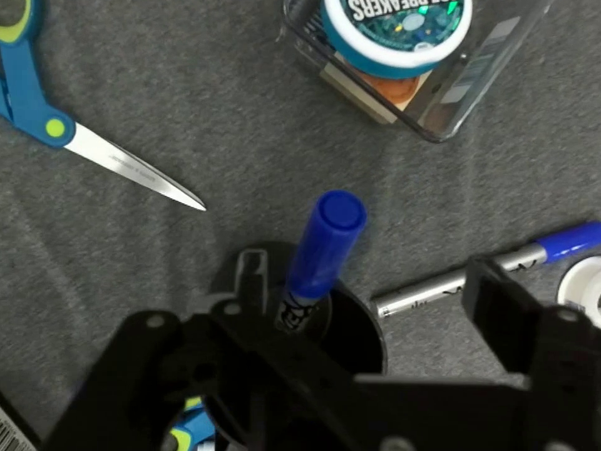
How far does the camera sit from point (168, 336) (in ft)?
0.350

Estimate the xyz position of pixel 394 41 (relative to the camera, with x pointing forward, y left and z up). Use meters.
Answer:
(0.227, -0.046, 0.090)

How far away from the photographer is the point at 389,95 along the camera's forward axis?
25.0 cm

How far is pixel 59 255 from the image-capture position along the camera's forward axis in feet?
0.899

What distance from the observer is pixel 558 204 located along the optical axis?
1.056ft

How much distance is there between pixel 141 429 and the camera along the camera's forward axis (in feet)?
0.271

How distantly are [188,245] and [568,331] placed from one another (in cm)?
21.9

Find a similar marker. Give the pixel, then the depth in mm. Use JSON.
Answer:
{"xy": [431, 290], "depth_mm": 305}

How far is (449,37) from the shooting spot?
23.2cm

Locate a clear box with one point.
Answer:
(444,119)

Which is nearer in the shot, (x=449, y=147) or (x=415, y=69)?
(x=415, y=69)

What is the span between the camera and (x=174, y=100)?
10.63 inches

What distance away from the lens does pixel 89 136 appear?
0.259 meters

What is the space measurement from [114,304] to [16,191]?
0.088m

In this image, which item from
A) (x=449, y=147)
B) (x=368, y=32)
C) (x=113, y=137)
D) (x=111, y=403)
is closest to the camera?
(x=111, y=403)

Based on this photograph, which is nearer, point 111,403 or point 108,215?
point 111,403

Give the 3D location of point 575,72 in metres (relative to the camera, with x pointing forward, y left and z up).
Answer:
(0.310, -0.182, 0.101)

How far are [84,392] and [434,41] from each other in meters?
0.217

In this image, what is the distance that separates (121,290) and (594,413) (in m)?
0.261
